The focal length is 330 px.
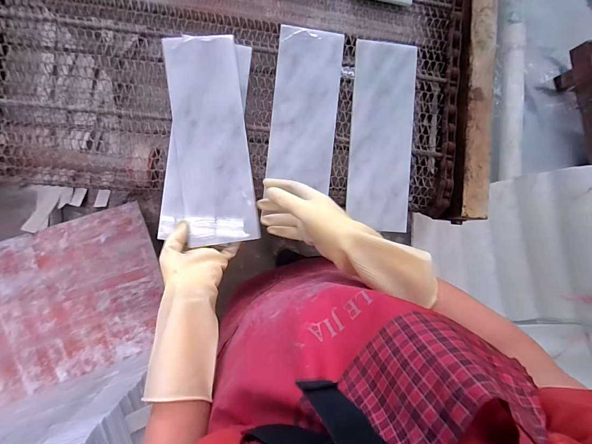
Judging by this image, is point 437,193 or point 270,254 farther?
point 270,254

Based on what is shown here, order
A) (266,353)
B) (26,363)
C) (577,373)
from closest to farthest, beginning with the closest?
(266,353) < (26,363) < (577,373)

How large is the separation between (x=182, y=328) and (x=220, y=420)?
0.375ft

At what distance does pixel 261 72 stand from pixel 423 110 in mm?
295

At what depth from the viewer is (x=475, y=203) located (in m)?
0.595

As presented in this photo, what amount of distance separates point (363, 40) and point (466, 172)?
0.295m

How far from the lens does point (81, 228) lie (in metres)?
1.067

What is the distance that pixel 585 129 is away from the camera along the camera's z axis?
187.0cm

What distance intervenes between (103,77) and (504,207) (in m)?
1.550

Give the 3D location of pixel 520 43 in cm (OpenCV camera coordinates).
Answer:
(105.9, -84.3, 155.5)

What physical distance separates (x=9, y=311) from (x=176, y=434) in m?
1.003

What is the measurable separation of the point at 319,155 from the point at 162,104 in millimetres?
264

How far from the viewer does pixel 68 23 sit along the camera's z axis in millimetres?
511

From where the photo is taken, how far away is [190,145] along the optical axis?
49.5 cm

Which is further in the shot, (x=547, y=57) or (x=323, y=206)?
(x=547, y=57)

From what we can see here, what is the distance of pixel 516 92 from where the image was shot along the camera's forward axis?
1.576 metres

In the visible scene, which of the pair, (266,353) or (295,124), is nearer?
(266,353)

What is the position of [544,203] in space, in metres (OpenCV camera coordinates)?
(1.038, -0.075, 1.373)

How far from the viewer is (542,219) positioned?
54.72 inches

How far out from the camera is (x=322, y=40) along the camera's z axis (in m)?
0.546

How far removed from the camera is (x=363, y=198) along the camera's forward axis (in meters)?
0.553

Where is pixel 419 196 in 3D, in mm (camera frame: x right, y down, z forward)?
(225, -47, 600)

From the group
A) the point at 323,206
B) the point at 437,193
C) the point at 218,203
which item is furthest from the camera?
the point at 437,193
